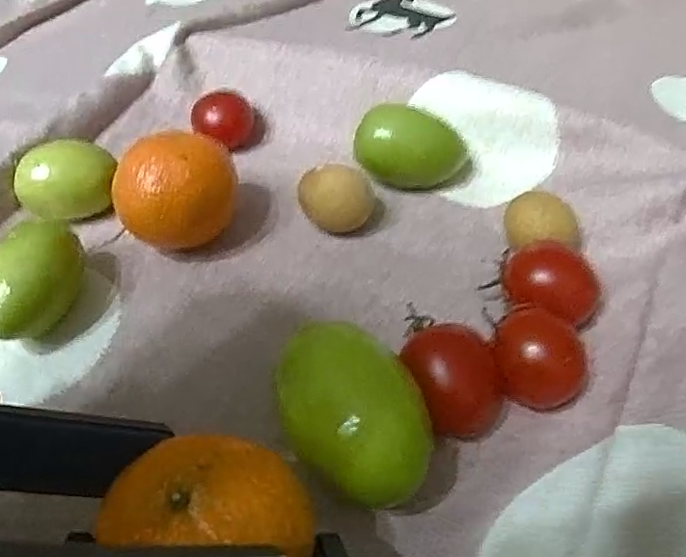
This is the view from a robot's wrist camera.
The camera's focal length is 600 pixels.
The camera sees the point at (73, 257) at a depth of 7.5 inches.
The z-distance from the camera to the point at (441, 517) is 5.6 inches.
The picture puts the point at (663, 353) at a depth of 6.1 inches.
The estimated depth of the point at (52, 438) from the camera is 4.2 inches.
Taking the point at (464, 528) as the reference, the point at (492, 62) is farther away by 7.0 inches.
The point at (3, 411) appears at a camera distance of 4.0 inches.
